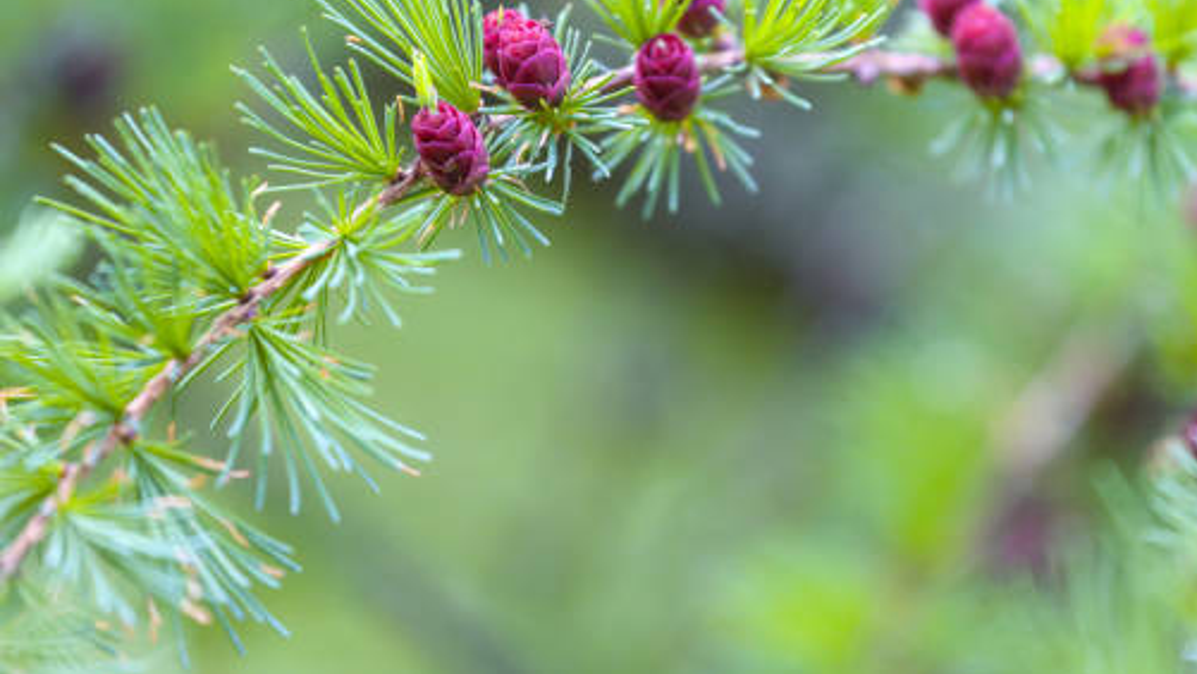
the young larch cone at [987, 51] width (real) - 0.9 cm
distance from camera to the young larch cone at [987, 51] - 25.2 cm
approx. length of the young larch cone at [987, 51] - 1.3 cm
